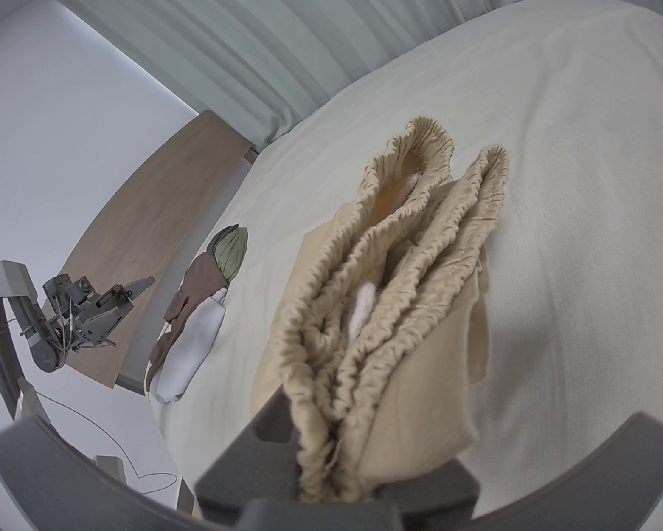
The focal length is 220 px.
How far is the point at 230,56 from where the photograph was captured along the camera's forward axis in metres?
0.800

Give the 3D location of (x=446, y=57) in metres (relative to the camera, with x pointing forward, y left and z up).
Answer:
(0.383, -0.302, 0.534)

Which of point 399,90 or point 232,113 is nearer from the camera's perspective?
point 399,90

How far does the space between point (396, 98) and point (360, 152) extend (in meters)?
0.208

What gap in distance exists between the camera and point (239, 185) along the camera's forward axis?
119.9 centimetres

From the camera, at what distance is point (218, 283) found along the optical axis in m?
0.487

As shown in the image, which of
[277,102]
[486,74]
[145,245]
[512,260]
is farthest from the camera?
[277,102]

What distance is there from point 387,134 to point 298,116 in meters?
1.009

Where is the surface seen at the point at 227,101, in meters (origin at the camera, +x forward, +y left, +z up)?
(1.013, 0.621, 0.942)

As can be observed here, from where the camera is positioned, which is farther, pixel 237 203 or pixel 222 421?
pixel 237 203

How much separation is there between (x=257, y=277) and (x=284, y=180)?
1.108ft

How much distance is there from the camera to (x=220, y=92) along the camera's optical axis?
0.966 m

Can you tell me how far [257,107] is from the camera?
1048 mm

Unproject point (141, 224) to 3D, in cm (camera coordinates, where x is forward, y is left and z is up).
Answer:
(78.3, 84.1, 16.2)

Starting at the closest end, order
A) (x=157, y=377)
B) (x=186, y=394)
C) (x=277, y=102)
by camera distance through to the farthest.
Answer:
1. (x=186, y=394)
2. (x=157, y=377)
3. (x=277, y=102)

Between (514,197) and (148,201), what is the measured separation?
1225 mm

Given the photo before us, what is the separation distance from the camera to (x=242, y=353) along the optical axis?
319 millimetres

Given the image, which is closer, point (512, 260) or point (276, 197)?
point (512, 260)

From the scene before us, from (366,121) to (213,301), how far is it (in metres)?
0.541

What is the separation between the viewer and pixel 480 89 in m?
0.240

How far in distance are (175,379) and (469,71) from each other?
85.6 cm

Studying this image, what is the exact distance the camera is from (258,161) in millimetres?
1173

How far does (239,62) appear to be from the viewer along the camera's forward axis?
0.836 m
